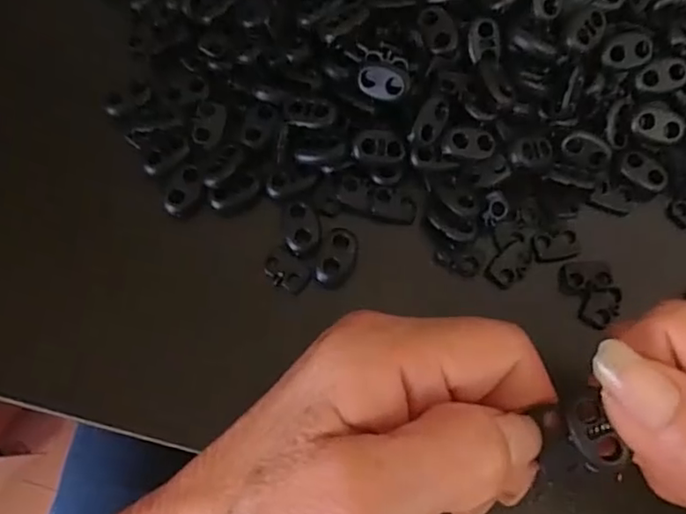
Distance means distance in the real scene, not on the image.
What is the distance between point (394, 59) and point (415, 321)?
0.114 metres

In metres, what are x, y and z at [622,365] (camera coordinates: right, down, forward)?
(0.069, 0.027, 0.152)

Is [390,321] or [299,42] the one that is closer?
[390,321]

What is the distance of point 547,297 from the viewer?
0.243m

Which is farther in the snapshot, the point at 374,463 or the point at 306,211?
the point at 306,211

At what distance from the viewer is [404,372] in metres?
0.152

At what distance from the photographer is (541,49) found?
0.237 m

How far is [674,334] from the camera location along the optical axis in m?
0.155

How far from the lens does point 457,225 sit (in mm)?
239

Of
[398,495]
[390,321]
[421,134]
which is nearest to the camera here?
[398,495]

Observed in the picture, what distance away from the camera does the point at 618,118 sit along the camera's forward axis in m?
0.248

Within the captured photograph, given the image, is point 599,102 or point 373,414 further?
point 599,102

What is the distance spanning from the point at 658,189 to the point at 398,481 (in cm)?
17.4

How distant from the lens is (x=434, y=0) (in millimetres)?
244

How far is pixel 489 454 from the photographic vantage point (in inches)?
5.56

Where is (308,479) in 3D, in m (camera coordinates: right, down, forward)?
(-0.008, 0.051, 0.140)

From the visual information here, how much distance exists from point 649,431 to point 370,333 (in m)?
0.072

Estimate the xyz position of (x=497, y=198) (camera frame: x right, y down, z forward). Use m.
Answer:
(0.059, -0.022, 0.235)

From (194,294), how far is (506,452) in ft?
1.313

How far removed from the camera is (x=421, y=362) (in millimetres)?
154

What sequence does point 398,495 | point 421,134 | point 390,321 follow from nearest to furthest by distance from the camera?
point 398,495, point 390,321, point 421,134

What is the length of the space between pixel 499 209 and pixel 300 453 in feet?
0.426

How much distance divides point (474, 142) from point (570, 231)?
0.053 m
